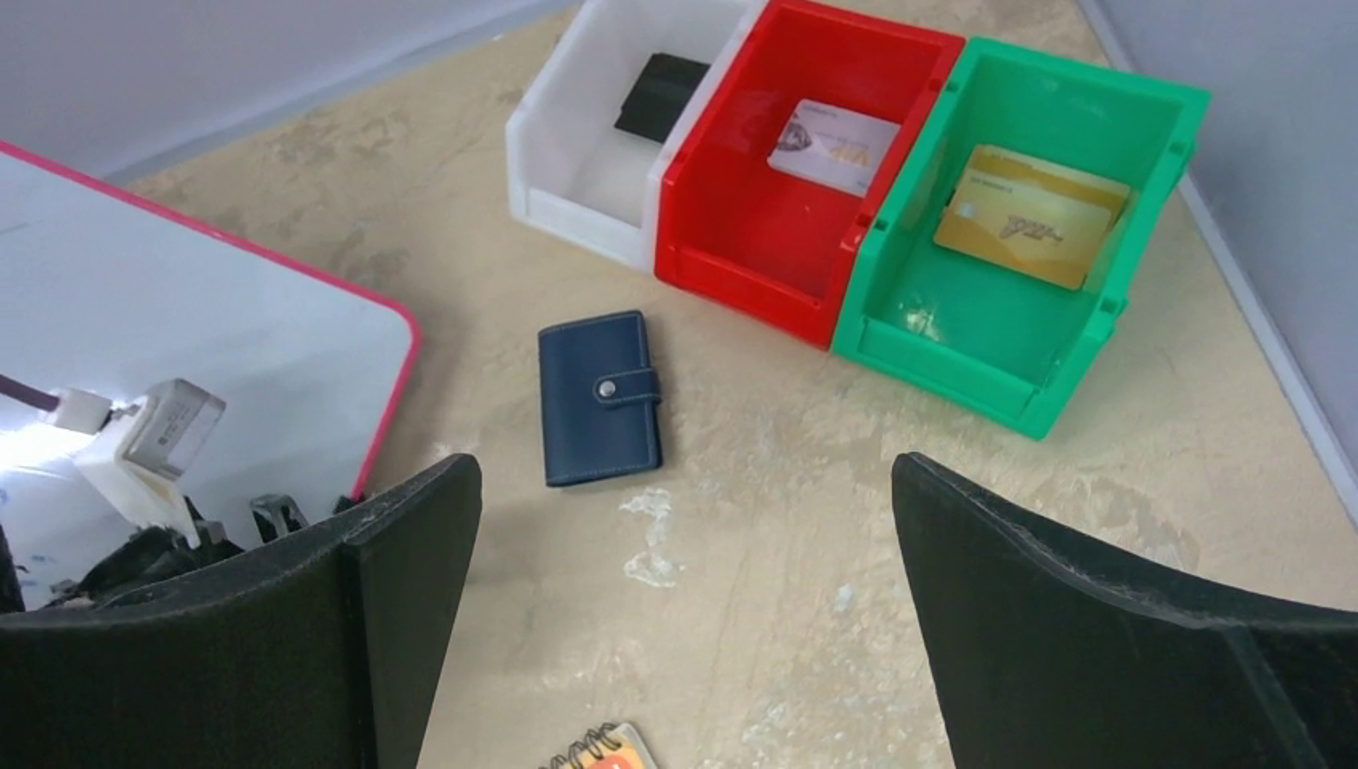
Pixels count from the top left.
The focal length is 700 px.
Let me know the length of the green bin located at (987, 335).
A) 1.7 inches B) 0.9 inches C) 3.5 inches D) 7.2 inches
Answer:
D
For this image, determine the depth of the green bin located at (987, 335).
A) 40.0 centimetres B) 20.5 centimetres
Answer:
A
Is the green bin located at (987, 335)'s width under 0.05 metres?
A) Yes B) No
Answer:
B
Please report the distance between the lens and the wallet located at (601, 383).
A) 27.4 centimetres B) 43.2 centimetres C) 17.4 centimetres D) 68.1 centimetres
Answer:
B
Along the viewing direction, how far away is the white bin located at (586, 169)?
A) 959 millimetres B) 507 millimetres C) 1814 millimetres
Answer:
B
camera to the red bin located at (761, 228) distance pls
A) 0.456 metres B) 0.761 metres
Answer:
A
